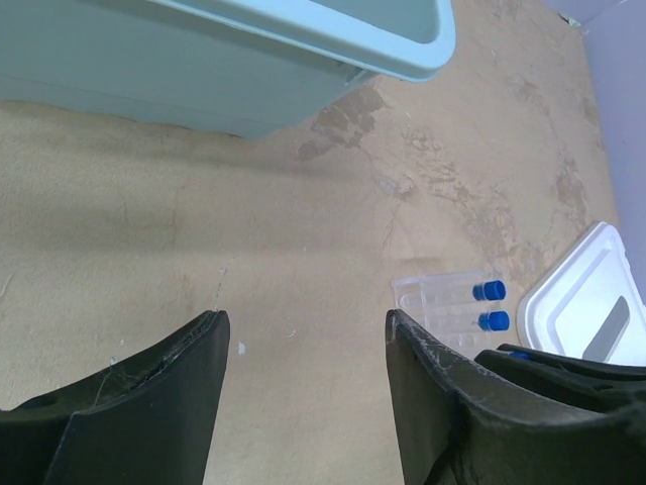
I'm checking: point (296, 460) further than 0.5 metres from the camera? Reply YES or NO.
NO

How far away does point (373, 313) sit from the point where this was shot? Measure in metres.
0.330

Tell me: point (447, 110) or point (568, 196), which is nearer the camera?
point (447, 110)

